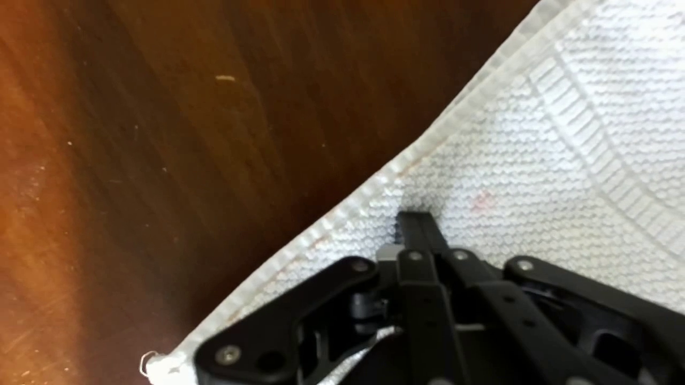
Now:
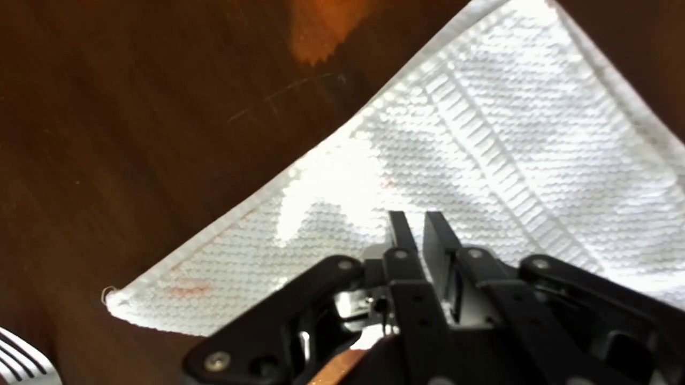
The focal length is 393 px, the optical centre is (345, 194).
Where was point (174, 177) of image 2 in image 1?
out of view
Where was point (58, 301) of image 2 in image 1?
out of view
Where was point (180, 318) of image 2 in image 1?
out of view
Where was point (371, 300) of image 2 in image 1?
moved
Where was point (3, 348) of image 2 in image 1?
out of view
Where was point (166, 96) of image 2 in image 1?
out of view
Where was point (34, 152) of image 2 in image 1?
out of view
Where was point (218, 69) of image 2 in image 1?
out of view
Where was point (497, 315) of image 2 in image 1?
on the gripper
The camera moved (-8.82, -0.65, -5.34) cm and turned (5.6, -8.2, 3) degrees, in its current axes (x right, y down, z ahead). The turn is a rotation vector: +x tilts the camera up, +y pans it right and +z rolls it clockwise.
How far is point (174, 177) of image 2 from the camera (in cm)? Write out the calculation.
In image 1: out of view, so can't triangulate
Estimated depth ≈ 20.9 cm
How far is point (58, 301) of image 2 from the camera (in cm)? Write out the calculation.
In image 1: out of view, so can't triangulate
Estimated depth ≈ 21.4 cm
